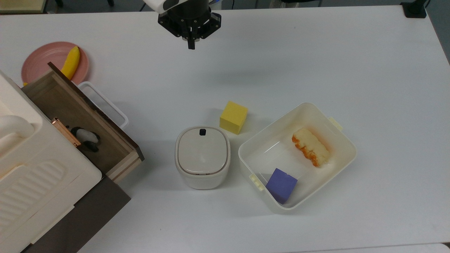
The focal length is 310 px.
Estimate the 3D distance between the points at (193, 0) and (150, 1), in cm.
8.0
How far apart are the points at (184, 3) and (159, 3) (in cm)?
6.4
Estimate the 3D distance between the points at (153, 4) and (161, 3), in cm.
1.4
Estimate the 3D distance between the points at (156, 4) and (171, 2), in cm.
2.8
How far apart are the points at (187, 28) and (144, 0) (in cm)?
14.8
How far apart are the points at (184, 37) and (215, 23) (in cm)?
7.9
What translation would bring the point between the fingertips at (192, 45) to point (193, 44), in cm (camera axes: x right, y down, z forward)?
0.6, 0.3, -2.3
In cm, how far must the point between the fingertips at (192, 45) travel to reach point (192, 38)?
4.2
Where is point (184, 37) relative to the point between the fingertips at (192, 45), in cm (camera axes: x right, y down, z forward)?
-1.1, -0.6, -4.6
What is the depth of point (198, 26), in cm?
62.9
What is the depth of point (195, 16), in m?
0.569
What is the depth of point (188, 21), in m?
0.615
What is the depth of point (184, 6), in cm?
54.4
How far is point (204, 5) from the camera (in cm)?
56.3
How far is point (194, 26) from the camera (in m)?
0.618
